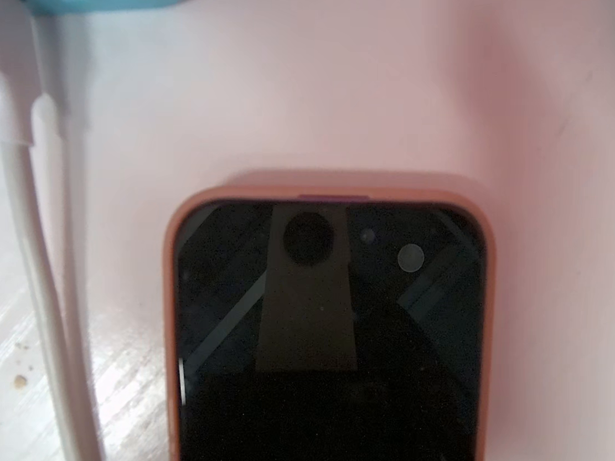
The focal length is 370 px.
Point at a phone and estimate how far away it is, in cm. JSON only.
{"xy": [330, 290], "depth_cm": 8.2}
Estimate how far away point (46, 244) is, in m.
0.082
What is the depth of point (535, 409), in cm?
10.1
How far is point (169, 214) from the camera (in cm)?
8.9
